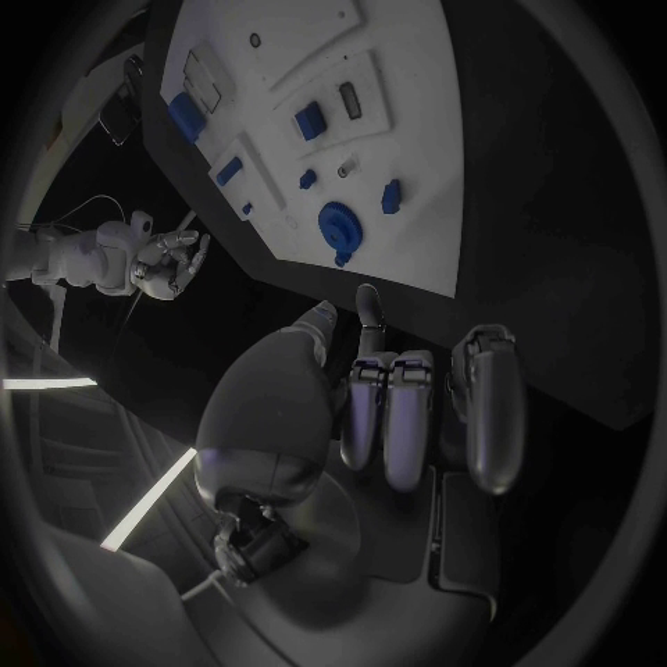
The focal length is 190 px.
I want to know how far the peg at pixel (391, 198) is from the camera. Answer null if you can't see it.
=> 0.141 metres.
